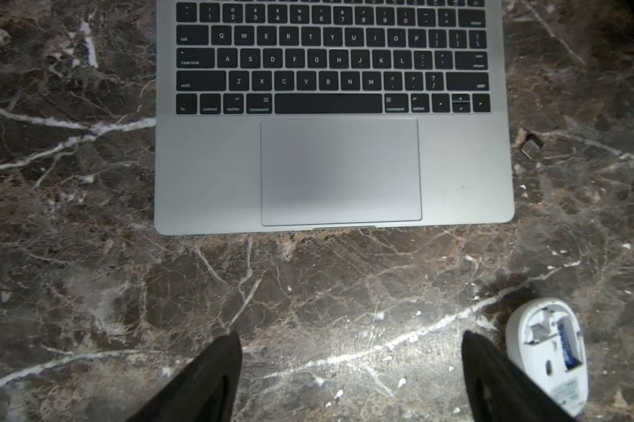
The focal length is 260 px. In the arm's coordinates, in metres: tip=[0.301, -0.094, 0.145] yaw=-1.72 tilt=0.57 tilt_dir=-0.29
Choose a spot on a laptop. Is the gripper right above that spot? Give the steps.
Laptop: pixel (332, 113)
Where the gripper would land: (336, 276)
Gap right in the picture ≈ -0.005 m
Gap up in the picture ≈ 0.131 m
Picture right, in the arm's axes = (cos(yaw), sin(yaw)) = (cos(-1.72), sin(-1.72)) = (-0.149, -0.989)
Picture up, in the arm's axes = (-sin(yaw), cos(yaw)) = (0.989, -0.149)
Move = gap right × picture right + gap up × picture up = -0.005 × (-0.149, -0.989) + 0.131 × (0.989, -0.149) = (0.130, -0.015) m
Goal = tip + move = (0.301, -0.094) + (0.130, -0.015) = (0.431, -0.109) m
Distance to move = √(0.130² + (-0.015)²) = 0.131 m
Lined up (within 0.02 m)? 0.131 ≥ 0.02, so no
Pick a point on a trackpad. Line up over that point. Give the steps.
Trackpad: pixel (339, 168)
Where the gripper would land: (336, 276)
Gap right in the picture ≈ 0.001 m
Gap up in the picture ≈ 0.086 m
Picture right, in the arm's axes = (cos(yaw), sin(yaw)) = (cos(-1.72), sin(-1.72)) = (-0.149, -0.989)
Picture up, in the arm's axes = (-sin(yaw), cos(yaw)) = (0.989, -0.149)
Move = gap right × picture right + gap up × picture up = 0.001 × (-0.149, -0.989) + 0.086 × (0.989, -0.149) = (0.085, -0.014) m
Goal = tip + move = (0.301, -0.094) + (0.085, -0.014) = (0.386, -0.108) m
Distance to move = √(0.085² + (-0.014)²) = 0.086 m
Lined up before moving (within 0.02 m)? 0.086 ≥ 0.02, so no
